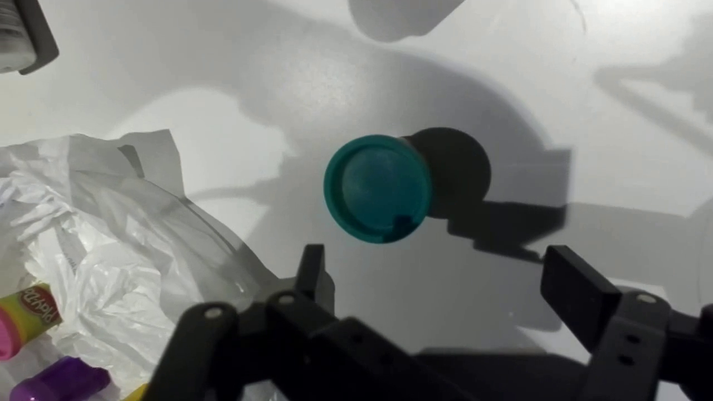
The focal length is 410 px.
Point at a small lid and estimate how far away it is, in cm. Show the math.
Position in the image: (377, 177)
Edges: (378, 135), (378, 243)
Span in the image = 243 - 135 = 108 px
Actual span ≈ 5.0 cm
Distance from the camera = focal length · actual span / span in the image = 410 · 5.0 / 108 = 19.0 cm
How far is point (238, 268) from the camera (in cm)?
27.5
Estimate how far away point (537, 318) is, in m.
0.241
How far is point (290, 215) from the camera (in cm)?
27.2
